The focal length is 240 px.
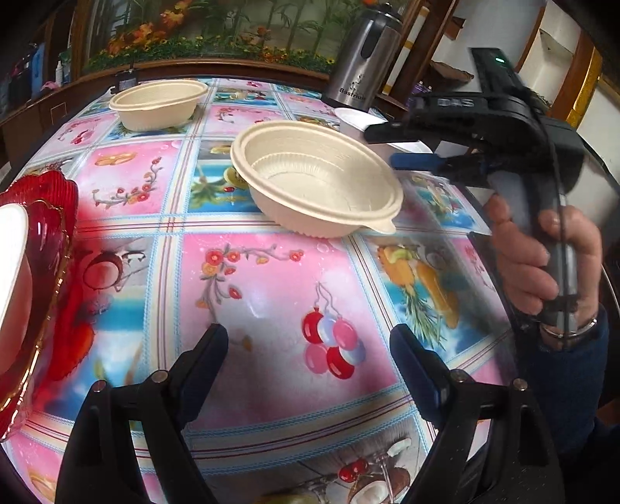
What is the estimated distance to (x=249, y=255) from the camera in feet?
0.523

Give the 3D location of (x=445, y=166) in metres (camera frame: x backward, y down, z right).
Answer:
(-0.188, -0.090, 0.130)

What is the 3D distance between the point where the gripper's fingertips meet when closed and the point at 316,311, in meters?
0.019

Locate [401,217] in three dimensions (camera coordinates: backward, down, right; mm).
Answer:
(-251, -49, 103)

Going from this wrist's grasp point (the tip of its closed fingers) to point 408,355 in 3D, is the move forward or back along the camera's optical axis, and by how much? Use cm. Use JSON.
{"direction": "back", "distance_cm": 3.8}

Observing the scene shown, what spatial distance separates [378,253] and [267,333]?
12.0cm

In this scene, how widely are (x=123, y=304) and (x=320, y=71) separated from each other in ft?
4.796

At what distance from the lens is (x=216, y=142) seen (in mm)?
239

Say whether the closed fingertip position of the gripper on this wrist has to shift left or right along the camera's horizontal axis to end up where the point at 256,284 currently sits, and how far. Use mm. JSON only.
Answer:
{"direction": "left", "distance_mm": 33}

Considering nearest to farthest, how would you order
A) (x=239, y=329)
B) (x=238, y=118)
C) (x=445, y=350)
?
(x=239, y=329), (x=445, y=350), (x=238, y=118)

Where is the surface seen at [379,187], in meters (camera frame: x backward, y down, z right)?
(-0.200, -0.066, 0.063)

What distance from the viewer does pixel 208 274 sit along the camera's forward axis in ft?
0.464

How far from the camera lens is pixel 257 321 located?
5.23 inches

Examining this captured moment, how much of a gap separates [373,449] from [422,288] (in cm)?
14.0

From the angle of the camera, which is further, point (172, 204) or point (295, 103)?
point (295, 103)

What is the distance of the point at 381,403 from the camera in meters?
0.121

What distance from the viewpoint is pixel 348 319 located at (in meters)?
0.152

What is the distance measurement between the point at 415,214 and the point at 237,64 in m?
1.207

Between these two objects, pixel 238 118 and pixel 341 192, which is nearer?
pixel 341 192

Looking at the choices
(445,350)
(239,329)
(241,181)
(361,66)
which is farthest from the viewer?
(361,66)

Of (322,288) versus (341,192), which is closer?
(322,288)

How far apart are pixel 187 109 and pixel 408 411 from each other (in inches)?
15.04

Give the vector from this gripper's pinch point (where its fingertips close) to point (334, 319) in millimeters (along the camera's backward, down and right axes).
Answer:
(-19, 3, 16)

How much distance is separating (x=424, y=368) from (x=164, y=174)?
246 mm

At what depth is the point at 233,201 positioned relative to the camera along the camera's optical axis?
18.8 centimetres

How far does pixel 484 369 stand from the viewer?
156mm

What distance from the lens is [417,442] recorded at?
0.350 feet
